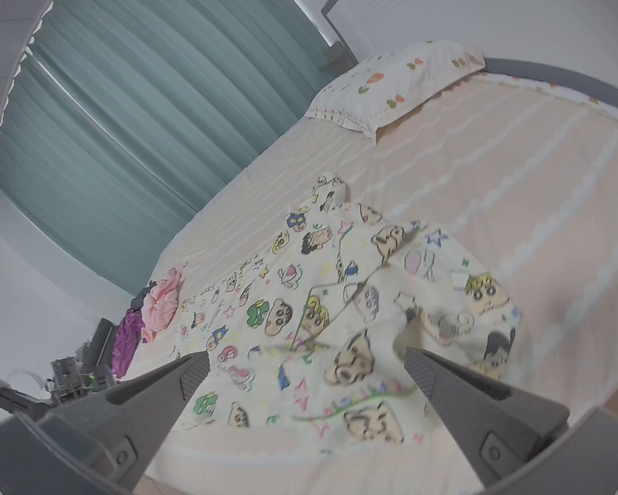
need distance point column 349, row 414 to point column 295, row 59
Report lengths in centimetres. 177.6
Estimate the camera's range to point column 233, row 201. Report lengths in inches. 35.7
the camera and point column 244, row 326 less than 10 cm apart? nope
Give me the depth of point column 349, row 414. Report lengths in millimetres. 132
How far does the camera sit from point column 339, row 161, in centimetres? 47.5
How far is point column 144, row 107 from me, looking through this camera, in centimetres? 108.2
